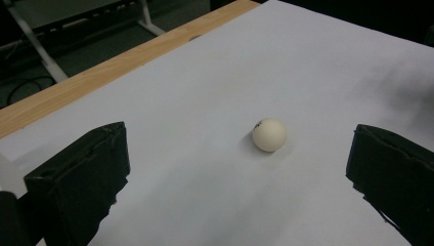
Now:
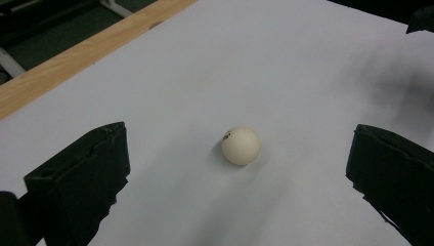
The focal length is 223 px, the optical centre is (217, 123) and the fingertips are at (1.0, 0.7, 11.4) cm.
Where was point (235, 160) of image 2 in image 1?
[264, 146]
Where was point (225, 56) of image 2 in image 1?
[257, 65]
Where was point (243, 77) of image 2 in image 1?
[272, 82]
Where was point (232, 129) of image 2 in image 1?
[263, 120]
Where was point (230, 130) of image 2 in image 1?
[261, 120]
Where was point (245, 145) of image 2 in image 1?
[273, 133]
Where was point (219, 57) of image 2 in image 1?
[251, 65]
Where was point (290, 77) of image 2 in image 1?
[314, 84]
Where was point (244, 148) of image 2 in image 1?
[272, 135]
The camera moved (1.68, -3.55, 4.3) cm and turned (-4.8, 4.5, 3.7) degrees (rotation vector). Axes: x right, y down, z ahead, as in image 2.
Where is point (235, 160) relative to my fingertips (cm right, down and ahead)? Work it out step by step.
Same point in image 1: (264, 146)
Lens distortion: small
Without the rotation = (264, 146) rotated by (4.8, -4.5, -3.7) degrees = (247, 125)
Parallax in y = 125 - 160 = -35 px
Pixels from centre = 125 - 123 = 2 px
Depth = (focal length × move down - pixels from centre × move ahead) / parallax = (223 × (-3.55) - 2 × 4.3) / (-35) = (-791.65 - 8.6) / (-35) = -800.25 / (-35) = 22.9 cm
Right of the camera = (x - centre x) × depth / focal length = (235 - 217) × 22.9 / 223 = 1.8 cm
Down from the camera = (y - centre y) × depth / focal length = (160 - 123) × 22.9 / 223 = 3.8 cm
From the fingertips = (right, down, depth) - fingertips = (1.8, 3.8, 22.9) - (1.0, 0.7, 11.4) = (0.8, 3.1, 11.5) cm
Would closing now pinch that exact spot? no
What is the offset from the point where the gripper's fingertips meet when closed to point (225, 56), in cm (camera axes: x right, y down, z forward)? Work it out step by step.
Same point in image 1: (257, 65)
Lens distortion: small
Without the rotation = (257, 65) rotated by (4.8, -4.5, -3.7) degrees = (235, 43)
Parallax in y = 43 - 56 = -13 px
Pixels from centre = 43 - 123 = -80 px
Depth = (focal length × move down - pixels from centre × move ahead) / parallax = (223 × (-3.55) - (-80) × 4.3) / (-13) = (-791.65 - (-344)) / (-13) = -447.65 / (-13) = 34.4 cm
Right of the camera = (x - centre x) × depth / focal length = (225 - 217) × 34.4 / 223 = 1.2 cm
Down from the camera = (y - centre y) × depth / focal length = (56 - 123) × 34.4 / 223 = -10.3 cm
From the fingertips = (right, down, depth) - fingertips = (1.2, -10.3, 34.4) - (1.0, 0.7, 11.4) = (0.2, -11.0, 23.0) cm
Would closing now pinch that exact spot? no
